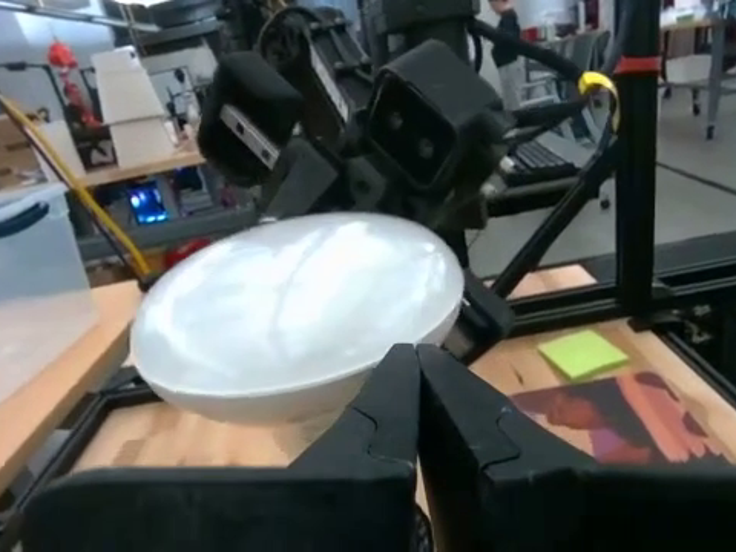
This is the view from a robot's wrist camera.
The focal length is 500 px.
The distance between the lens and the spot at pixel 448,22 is 295 millimetres.
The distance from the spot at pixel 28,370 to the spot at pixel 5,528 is 333 millimetres.
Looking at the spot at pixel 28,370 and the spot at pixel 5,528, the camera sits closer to the spot at pixel 5,528.
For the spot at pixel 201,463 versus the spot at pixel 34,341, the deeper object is the spot at pixel 34,341.
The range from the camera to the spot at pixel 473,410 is 72 millimetres.
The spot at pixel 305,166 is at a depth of 241 millimetres.
